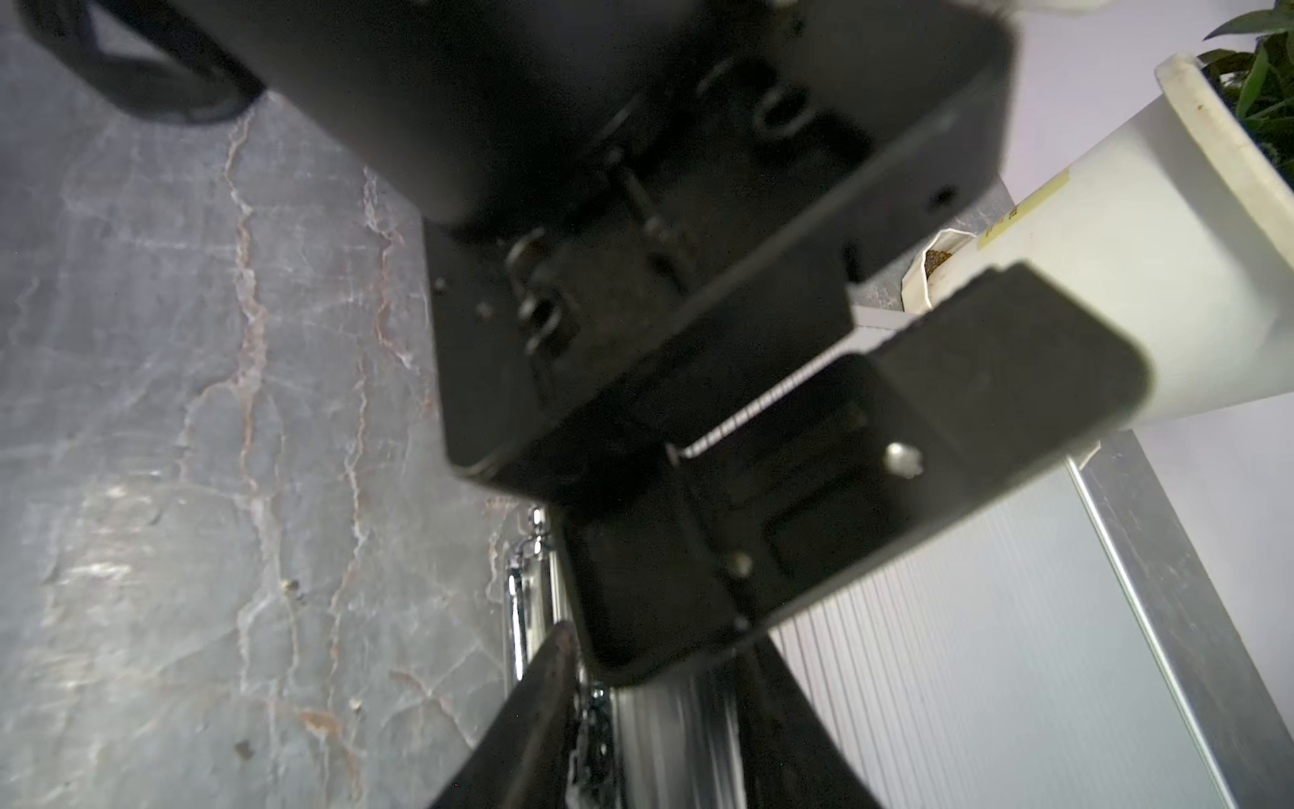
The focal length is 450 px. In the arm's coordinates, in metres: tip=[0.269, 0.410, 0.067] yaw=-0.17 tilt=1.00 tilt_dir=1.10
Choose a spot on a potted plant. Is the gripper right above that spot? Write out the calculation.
Potted plant: pixel (1156, 228)
Where the gripper would land: (651, 653)
Gap right in the image ≈ 0.212 m
Gap up in the image ≈ 0.151 m
Image right, in the arm's axes = (cos(yaw), sin(yaw)) = (cos(-0.17), sin(-0.17)) = (0.986, -0.169)
Image up, in the arm's axes = (-sin(yaw), cos(yaw)) = (0.169, 0.986)
Move = gap right * image right + gap up * image up = 0.212 * (0.986, -0.169) + 0.151 * (0.169, 0.986) = (0.235, 0.113) m
Target = tip + move = (0.269, 0.410) + (0.235, 0.113) = (0.504, 0.523) m
Distance to move = sqrt(0.235^2 + 0.113^2) = 0.261 m
Lined up (within 0.02 m)? 0.261 >= 0.02, so no
